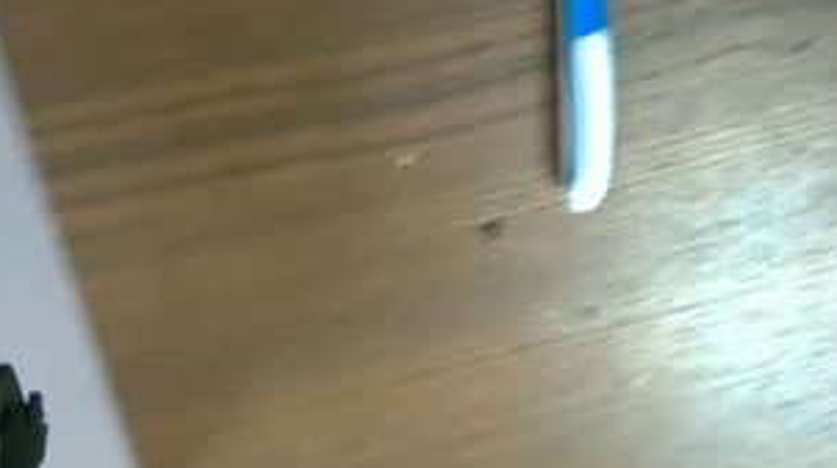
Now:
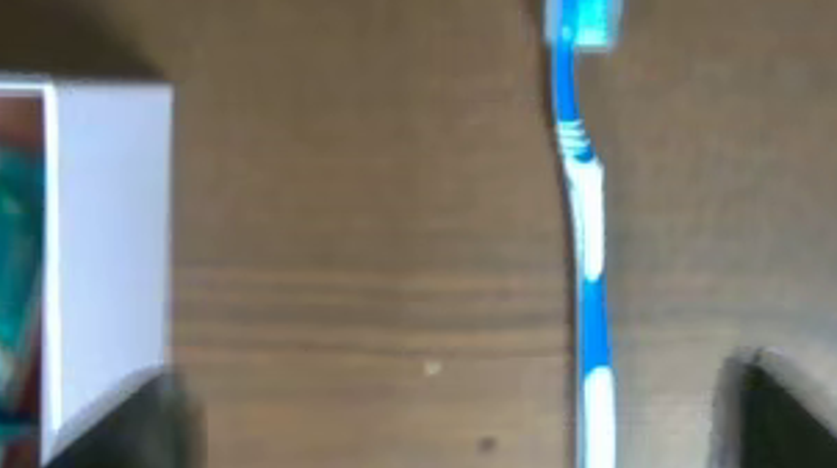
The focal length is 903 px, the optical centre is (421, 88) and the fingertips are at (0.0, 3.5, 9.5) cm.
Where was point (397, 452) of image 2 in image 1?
[382, 264]
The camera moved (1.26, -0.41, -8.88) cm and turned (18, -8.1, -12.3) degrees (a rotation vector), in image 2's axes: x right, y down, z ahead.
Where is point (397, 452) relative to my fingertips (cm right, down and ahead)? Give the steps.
In image 1: (382, 264)
Lens distortion: small
Without the rotation = (382, 264) rotated by (-18, 8.1, 12.3) degrees = (439, 587)
Disparity in y = 587 − 452 = 135 px
Pixels from centre = 587 − 88 = 499 px
Depth = (focal length × move down − pixels from centre × move ahead) / disparity = (903 × (-0.41) − 499 × (-8.88)) / 135 = (-370.23 − (-4431.12)) / 135 = 4060.89 / 135 = 30.1 cm
Right of the camera = (x − centre x) × depth / focal length = (397 − 421) × 30.1 / 903 = -0.8 cm
Down from the camera = (y − centre y) × depth / focal length = (452 − 88) × 30.1 / 903 = 12.1 cm
From the fingertips = (right, down, depth) − fingertips = (-0.8, 12.1, 30.1) − (0.0, 3.5, 9.5) = (-0.8, 8.6, 20.6) cm
Between the fingers? no
